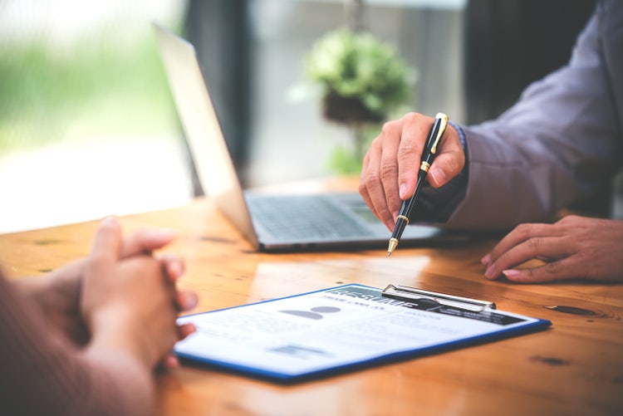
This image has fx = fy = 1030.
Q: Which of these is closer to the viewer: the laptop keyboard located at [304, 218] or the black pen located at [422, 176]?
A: black pen
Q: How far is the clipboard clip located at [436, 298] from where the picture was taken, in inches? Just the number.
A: 28.3
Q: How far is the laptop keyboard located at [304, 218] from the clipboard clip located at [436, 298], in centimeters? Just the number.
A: 29.6
